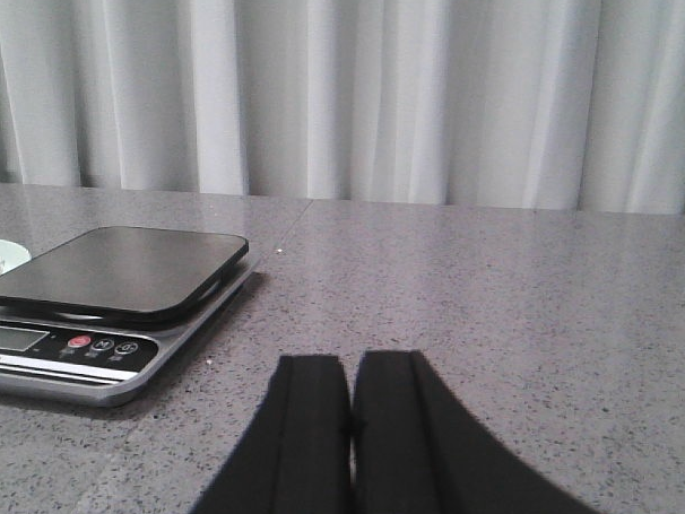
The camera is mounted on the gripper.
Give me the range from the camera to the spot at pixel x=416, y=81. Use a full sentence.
From where the picture was taken, the spot at pixel x=416, y=81 is about 0.672 meters away.

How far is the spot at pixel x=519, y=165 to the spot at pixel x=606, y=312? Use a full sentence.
The direct distance between the spot at pixel x=519, y=165 and the spot at pixel x=606, y=312 works out to 0.317 meters.

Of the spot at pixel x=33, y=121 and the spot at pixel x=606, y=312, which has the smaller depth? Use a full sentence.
Between the spot at pixel x=33, y=121 and the spot at pixel x=606, y=312, the one closer to the camera is the spot at pixel x=606, y=312.

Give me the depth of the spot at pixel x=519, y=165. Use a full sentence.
The scene depth at the spot at pixel x=519, y=165 is 0.699 meters.

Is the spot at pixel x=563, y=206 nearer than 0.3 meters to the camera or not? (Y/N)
N

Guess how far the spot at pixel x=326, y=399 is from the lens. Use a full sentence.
From where the picture was taken, the spot at pixel x=326, y=399 is about 0.089 meters away.

